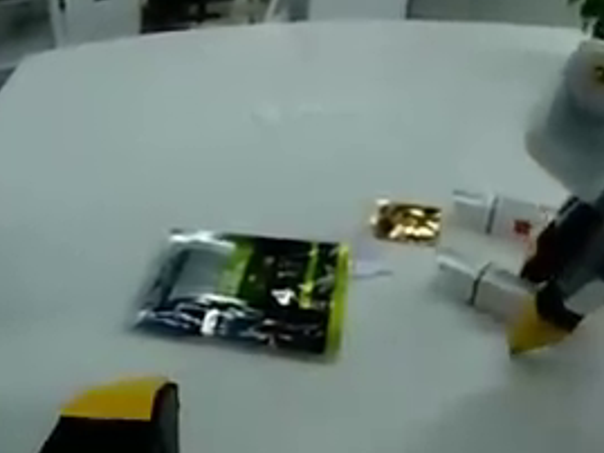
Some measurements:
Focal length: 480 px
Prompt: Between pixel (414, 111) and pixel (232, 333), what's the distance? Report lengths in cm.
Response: 46.5 cm

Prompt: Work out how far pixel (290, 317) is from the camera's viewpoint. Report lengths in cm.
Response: 33.7 cm

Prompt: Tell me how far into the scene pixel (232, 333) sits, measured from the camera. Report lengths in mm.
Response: 325 mm

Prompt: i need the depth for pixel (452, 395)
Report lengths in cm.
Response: 27.7 cm

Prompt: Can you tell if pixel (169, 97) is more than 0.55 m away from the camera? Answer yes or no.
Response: yes

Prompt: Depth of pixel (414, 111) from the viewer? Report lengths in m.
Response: 0.662 m

